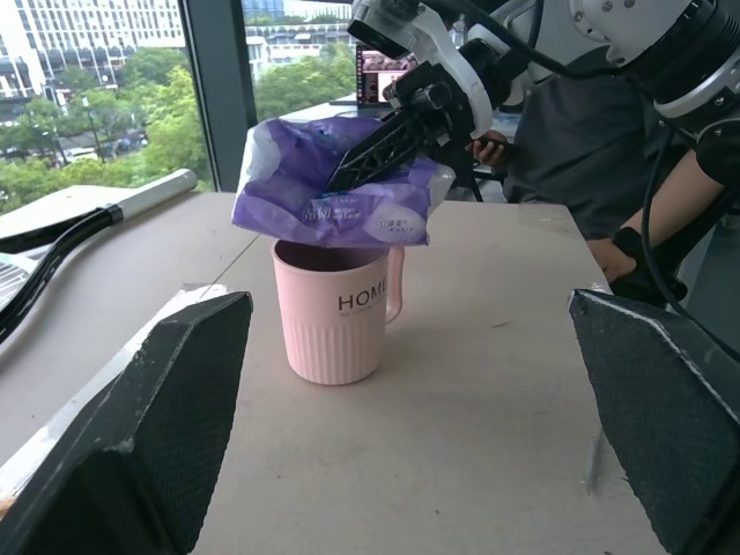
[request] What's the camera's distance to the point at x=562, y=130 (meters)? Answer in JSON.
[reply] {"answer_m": 0.916}
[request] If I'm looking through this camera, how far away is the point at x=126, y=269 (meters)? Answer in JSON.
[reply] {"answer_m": 0.479}
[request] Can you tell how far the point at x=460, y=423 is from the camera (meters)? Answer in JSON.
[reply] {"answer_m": 0.291}
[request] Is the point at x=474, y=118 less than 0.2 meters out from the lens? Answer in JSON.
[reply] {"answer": false}
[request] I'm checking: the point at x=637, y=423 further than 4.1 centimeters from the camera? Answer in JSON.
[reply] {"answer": true}
